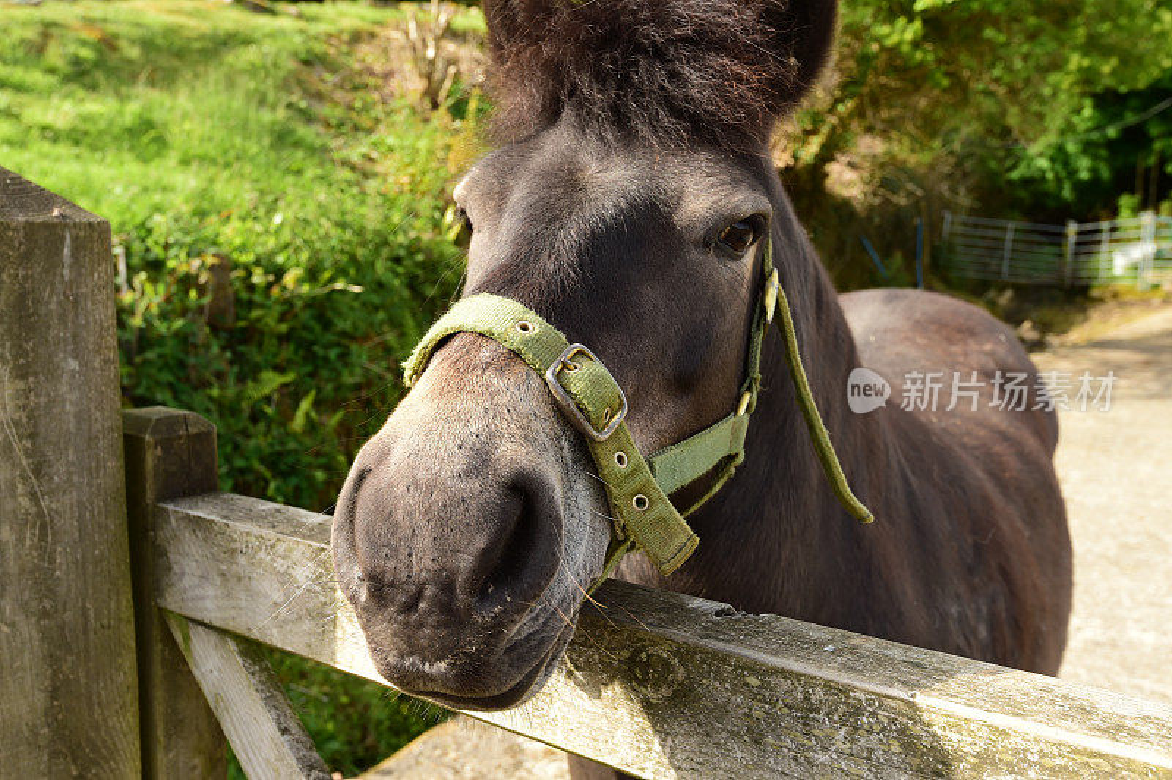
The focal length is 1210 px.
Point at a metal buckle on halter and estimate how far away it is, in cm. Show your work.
Position in the image: (572, 403)
Opposite edges: (558, 358), (607, 439)
Span in pixels = sqrt((607 - 558)**2 + (439 - 358)**2) = 95 px
True span ~ 4.8 cm
Distance from the camera = focal length * true span / span in pixels = 1210 * 4.8 / 95 = 61.1 cm
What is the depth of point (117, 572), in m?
0.75
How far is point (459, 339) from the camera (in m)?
0.64
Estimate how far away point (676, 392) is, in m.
0.70
